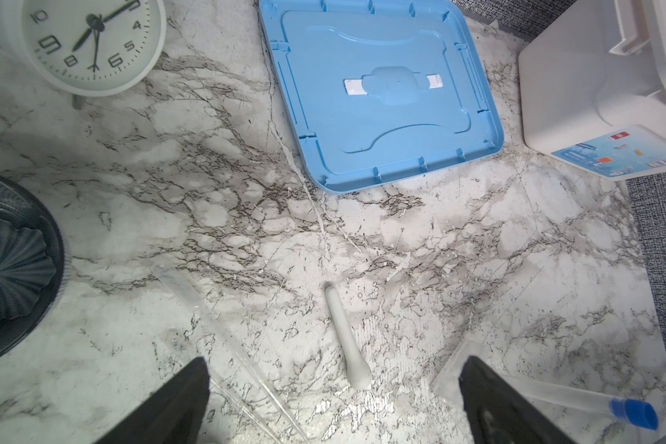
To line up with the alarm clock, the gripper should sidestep left.
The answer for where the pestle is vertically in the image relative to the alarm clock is down.
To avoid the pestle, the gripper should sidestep left.
